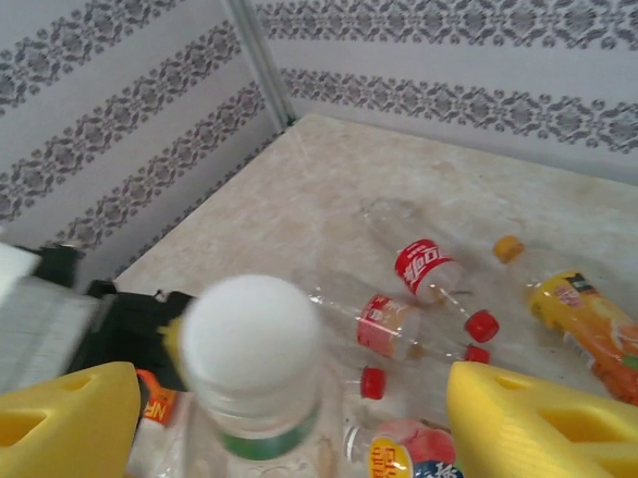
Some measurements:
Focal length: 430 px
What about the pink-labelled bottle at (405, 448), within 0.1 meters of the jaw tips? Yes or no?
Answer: no
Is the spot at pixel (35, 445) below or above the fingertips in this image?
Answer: below
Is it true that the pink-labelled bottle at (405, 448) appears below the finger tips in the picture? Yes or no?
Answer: yes
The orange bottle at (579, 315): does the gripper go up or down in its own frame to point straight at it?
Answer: down
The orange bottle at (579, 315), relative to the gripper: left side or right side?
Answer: right
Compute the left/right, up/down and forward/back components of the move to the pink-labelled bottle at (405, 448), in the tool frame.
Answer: 0.096 meters to the right; 0.252 meters down; 0.168 meters forward
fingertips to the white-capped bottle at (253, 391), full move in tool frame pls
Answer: 0.010 meters to the left; 0.012 meters down; 0.008 meters forward
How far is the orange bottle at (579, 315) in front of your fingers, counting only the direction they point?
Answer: approximately 0.242 meters
